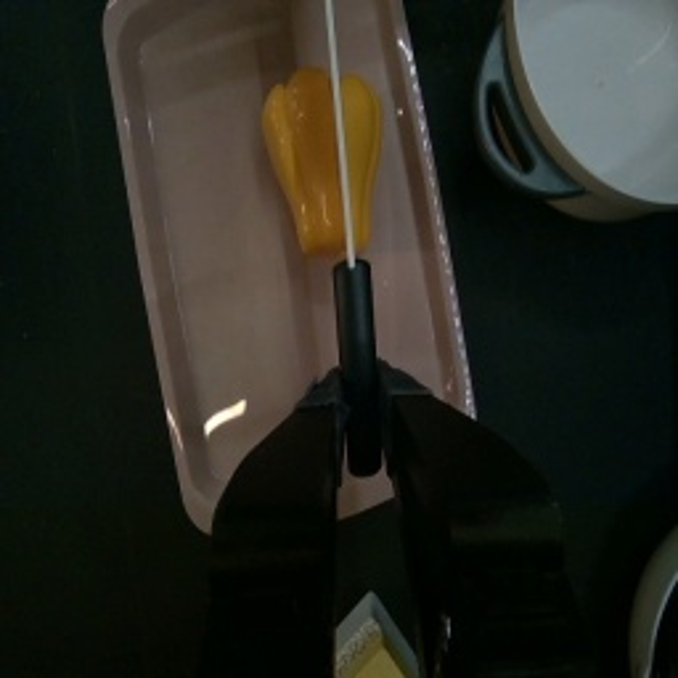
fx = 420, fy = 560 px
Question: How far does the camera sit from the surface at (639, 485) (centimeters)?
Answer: about 19.7 centimeters

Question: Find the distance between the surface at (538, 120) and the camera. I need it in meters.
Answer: about 0.157 meters

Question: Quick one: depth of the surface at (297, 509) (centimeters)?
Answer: about 7.5 centimeters

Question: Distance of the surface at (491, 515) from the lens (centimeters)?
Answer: about 7.2 centimeters

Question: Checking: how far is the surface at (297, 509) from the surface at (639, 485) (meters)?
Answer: about 0.196 meters

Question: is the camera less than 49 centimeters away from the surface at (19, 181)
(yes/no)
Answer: yes

